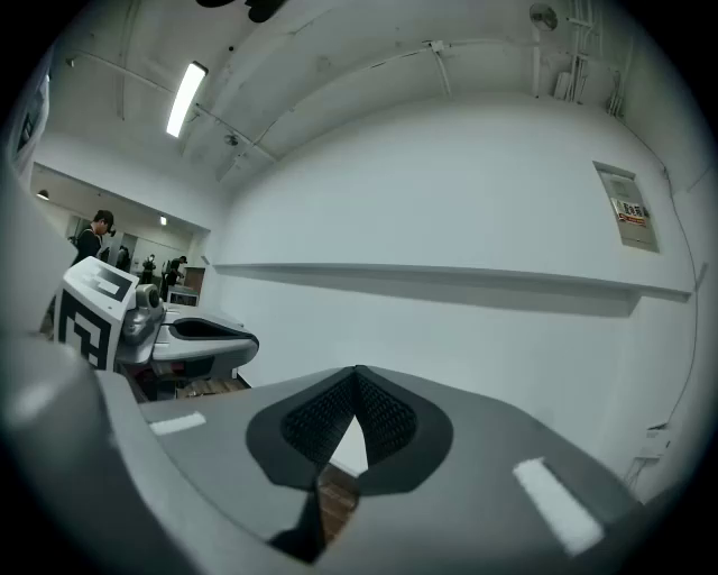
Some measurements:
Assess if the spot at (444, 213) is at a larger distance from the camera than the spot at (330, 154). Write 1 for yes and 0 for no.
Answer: 0
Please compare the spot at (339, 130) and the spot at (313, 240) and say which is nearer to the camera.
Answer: The spot at (313, 240)
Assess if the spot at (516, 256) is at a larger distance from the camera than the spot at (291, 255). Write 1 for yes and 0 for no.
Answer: 0
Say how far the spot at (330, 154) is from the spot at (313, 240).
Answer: 94 centimetres
